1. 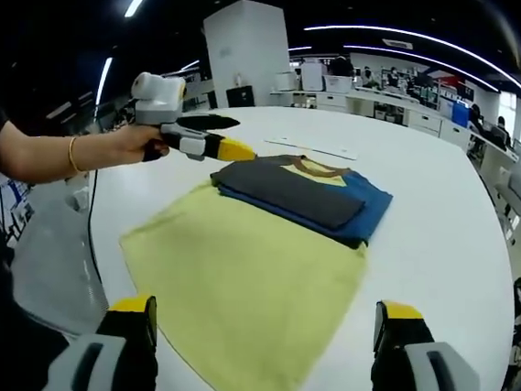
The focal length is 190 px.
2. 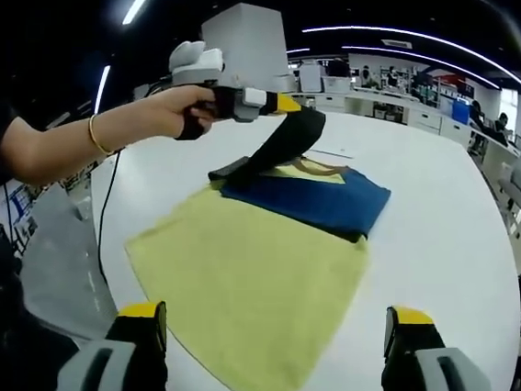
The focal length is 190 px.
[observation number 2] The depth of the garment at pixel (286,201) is 32.9 centimeters.
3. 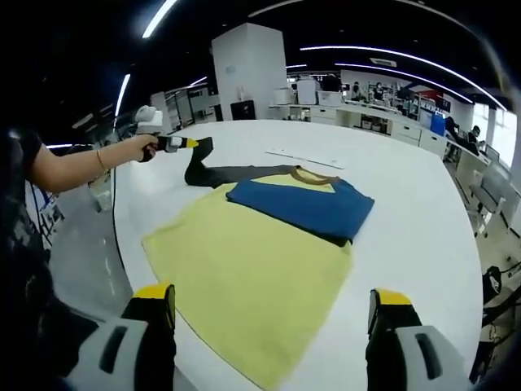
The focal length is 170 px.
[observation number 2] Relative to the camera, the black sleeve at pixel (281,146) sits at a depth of 31.8 centimeters.
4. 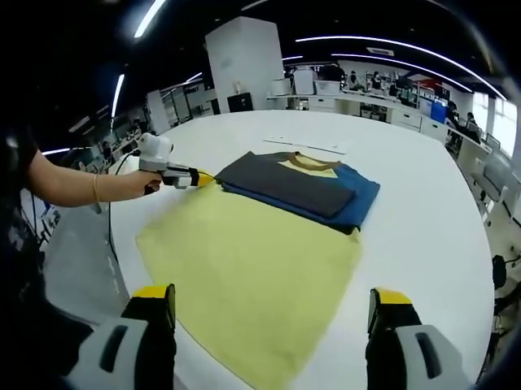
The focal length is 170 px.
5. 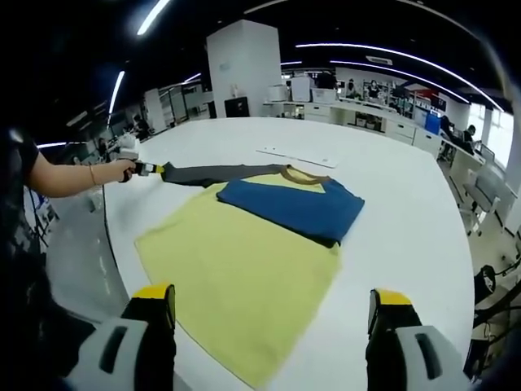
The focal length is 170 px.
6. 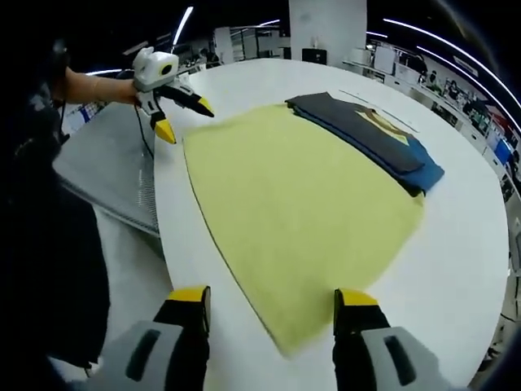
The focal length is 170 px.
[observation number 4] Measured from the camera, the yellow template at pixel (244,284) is 19.7 centimeters away.
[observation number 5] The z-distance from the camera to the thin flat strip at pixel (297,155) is 55.2 centimeters.
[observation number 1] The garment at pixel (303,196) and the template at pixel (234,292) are 19.0 centimeters apart.
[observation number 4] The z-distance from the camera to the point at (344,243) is 21.4 centimeters.
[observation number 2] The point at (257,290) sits 20.3 centimeters from the camera.
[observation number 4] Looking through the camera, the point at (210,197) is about 34.9 centimeters away.
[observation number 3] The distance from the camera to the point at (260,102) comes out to 258.3 centimeters.
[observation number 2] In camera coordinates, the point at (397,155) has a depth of 44.0 centimeters.
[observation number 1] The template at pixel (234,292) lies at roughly 20.1 centimeters from the camera.
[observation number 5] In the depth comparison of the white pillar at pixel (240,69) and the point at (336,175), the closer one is the point at (336,175).
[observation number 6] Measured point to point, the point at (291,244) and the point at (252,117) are 26.6 centimeters apart.
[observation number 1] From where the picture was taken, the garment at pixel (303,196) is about 31.7 centimeters away.
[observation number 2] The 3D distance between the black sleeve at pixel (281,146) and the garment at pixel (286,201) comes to 9.4 centimeters.
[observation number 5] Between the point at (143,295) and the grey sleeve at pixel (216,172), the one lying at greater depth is the grey sleeve at pixel (216,172).
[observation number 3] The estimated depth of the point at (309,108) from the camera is 212.4 centimeters.
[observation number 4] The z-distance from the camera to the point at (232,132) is 74.2 centimeters.
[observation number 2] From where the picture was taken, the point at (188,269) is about 24.6 centimeters away.
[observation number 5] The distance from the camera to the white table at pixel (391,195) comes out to 34.9 centimeters.
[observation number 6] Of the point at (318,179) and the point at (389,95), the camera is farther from the point at (389,95).
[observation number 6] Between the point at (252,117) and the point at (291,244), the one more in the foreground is the point at (291,244).
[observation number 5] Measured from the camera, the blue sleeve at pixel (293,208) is 33.4 centimeters away.
